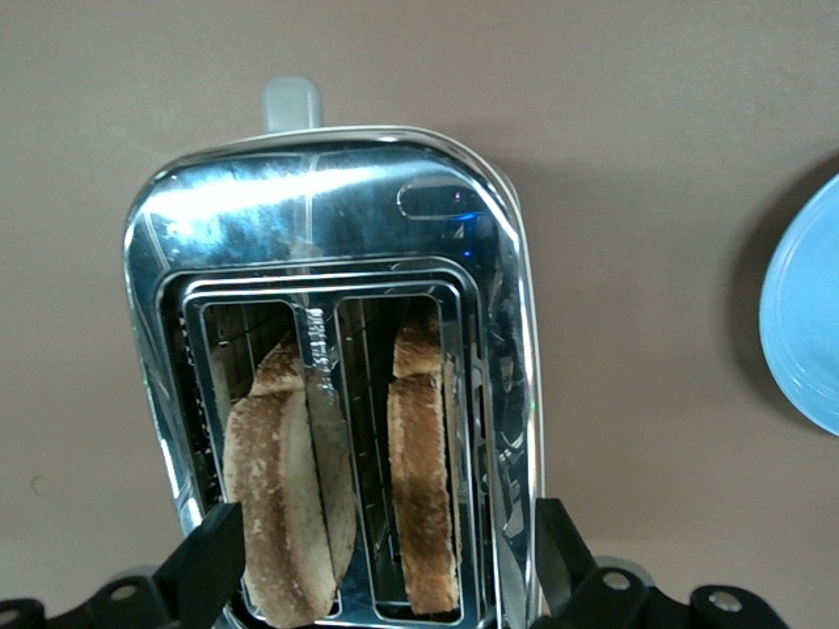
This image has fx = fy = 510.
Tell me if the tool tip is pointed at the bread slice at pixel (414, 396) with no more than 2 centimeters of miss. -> No
